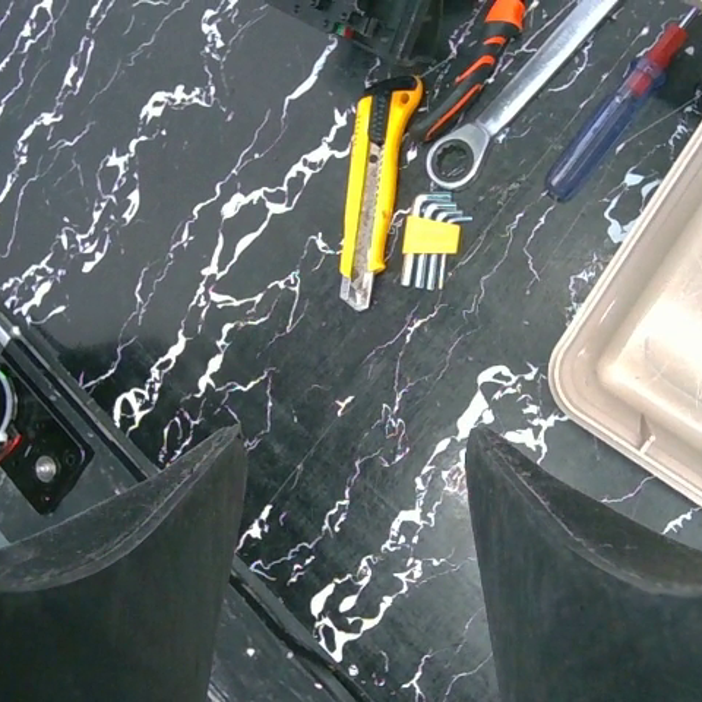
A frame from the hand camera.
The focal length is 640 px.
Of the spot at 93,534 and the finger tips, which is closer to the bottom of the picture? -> the spot at 93,534
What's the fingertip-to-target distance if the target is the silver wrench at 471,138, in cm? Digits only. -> 27.9
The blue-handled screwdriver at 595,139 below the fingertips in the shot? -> no
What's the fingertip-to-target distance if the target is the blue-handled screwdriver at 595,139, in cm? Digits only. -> 27.0
